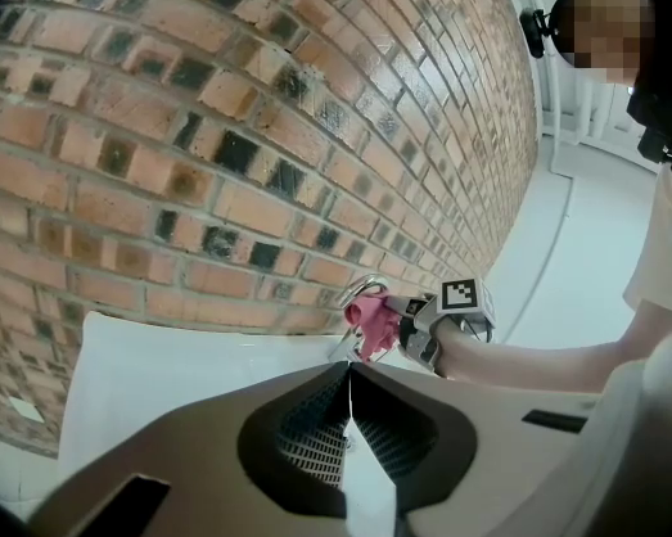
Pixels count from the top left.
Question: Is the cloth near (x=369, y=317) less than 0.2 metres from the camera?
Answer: no

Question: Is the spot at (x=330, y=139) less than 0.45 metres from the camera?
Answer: yes

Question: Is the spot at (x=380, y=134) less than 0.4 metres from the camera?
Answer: yes

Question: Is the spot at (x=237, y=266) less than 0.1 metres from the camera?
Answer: no

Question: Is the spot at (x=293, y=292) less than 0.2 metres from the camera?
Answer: no

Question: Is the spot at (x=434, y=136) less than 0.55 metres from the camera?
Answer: yes

